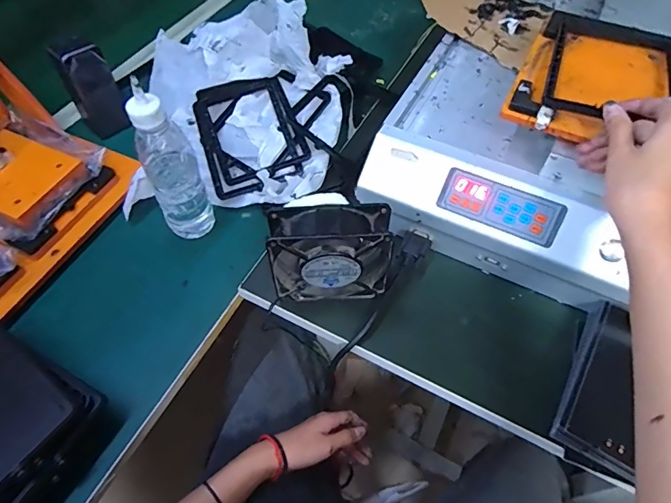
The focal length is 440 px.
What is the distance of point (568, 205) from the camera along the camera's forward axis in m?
0.423

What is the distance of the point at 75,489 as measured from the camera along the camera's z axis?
39.7 centimetres

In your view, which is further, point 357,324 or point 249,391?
point 249,391

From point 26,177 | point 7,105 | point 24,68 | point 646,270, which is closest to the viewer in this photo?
point 646,270

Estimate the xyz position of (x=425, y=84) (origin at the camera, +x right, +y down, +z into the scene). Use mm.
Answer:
(109, -200, 523)

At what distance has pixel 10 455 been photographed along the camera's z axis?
356 mm

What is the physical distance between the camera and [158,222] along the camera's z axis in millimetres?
560

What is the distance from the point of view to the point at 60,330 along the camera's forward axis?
49.2 centimetres

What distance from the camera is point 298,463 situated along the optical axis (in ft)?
1.608

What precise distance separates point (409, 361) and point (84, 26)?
1332 millimetres

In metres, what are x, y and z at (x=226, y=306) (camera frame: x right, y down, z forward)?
(-0.126, 0.063, 0.502)

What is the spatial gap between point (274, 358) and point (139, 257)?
0.720ft

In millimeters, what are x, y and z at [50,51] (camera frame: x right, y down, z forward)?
(-363, -254, 555)

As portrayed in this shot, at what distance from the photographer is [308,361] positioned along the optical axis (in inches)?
25.03

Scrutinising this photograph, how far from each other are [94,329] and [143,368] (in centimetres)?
8.7

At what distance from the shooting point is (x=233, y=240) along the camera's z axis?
54.7 cm

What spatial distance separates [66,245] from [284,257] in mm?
274

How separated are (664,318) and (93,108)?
703 mm

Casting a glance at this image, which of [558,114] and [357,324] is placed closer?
[558,114]

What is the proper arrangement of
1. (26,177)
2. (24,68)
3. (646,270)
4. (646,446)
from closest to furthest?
(646,446), (646,270), (26,177), (24,68)

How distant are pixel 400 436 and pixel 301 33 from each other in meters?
0.898

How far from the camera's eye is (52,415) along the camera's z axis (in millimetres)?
380

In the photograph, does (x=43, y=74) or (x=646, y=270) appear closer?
(x=646, y=270)
